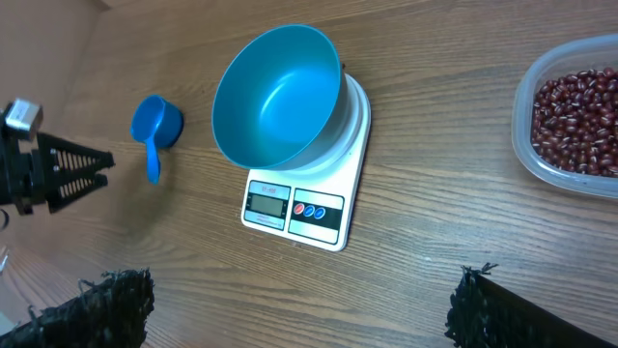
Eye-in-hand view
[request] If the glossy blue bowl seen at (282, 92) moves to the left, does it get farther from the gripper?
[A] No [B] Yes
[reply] B
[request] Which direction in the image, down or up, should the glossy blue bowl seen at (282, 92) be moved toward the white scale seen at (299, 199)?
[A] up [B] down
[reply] B
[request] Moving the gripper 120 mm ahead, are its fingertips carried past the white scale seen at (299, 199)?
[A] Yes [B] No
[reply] B
